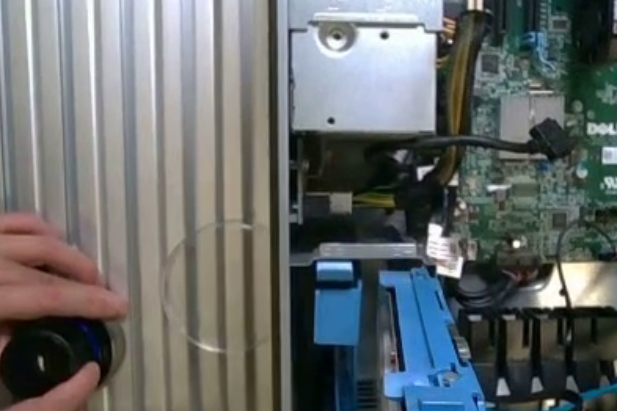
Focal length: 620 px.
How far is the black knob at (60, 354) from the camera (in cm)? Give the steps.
Actual size: about 4.1 cm
Edges: (53, 317), (65, 380)
Size in pixels = sqrt((65 - 53)^2 + (380 - 317)^2) = 64 px
Depth = focal length * actual size / size in pixels = 620 * 4.1 / 64 = 39.7 cm
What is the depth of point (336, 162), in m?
0.408
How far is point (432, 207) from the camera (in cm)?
37.4
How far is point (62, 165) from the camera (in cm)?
42.2
